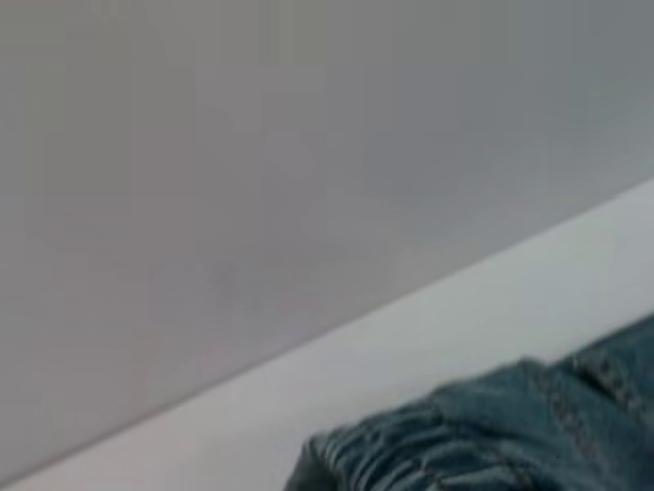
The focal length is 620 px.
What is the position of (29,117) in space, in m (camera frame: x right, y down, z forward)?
(-0.109, -0.050, 0.236)

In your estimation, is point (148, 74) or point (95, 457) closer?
point (148, 74)

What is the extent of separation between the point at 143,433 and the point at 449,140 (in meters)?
0.222

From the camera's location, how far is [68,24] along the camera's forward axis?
223 millimetres

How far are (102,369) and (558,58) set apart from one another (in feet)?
0.914

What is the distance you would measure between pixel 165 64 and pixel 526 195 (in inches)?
8.75

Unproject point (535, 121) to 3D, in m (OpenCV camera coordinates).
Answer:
(0.115, -0.068, 0.335)

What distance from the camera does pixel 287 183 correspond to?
0.972 ft

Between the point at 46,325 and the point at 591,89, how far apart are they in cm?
30.1

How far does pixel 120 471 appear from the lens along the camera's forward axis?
0.320 meters

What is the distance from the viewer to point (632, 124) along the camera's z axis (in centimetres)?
36.5

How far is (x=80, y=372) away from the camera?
31.4 cm

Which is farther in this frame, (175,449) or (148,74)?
(175,449)

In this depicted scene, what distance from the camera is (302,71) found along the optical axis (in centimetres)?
26.7

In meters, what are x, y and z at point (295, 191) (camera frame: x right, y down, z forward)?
(-0.012, -0.028, 0.301)

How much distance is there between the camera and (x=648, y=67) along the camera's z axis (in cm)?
34.3

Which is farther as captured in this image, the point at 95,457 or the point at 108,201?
the point at 95,457

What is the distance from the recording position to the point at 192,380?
0.343 metres

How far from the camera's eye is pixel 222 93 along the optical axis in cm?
25.9

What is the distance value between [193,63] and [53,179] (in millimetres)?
73

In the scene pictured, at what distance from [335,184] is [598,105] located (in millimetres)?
157
